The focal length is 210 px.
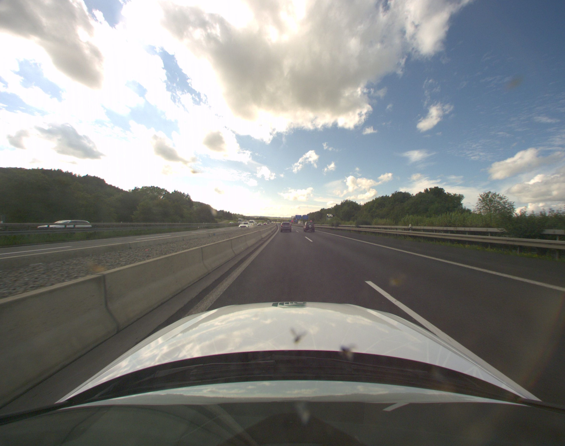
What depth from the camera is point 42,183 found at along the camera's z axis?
35.7 meters

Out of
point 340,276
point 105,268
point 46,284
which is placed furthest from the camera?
point 340,276

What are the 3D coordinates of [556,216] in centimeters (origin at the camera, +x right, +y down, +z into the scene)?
(1081, -22, 847)

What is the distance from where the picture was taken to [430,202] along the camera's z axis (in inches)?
2282

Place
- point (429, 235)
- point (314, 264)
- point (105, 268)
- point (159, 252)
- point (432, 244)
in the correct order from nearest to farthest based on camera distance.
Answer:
1. point (105, 268)
2. point (159, 252)
3. point (314, 264)
4. point (432, 244)
5. point (429, 235)

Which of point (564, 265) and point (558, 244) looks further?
point (558, 244)

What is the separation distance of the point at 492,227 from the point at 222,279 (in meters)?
13.2

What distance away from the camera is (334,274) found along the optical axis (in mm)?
6230

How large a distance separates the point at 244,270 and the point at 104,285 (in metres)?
4.06

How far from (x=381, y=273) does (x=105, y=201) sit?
5873 centimetres

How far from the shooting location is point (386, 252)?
1013cm

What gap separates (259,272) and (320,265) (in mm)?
2170

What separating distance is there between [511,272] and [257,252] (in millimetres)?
9435

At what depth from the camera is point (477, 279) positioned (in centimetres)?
535

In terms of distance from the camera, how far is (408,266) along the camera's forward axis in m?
7.10

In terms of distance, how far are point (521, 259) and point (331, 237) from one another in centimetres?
1426

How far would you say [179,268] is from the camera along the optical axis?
16.9 ft

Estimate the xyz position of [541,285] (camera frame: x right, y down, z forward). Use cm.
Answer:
(575, 143, 477)

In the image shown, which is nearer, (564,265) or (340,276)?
(340,276)

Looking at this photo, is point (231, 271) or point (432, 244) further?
point (432, 244)

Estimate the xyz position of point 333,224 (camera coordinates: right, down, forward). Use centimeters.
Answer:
(992, 62, 4482)

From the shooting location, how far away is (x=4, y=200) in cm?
3241

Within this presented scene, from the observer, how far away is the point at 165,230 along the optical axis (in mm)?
34197
